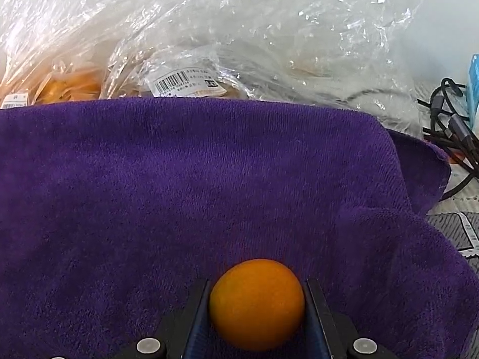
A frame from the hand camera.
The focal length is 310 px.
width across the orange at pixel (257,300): 3.3 cm.
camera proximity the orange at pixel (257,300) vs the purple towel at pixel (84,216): The orange.
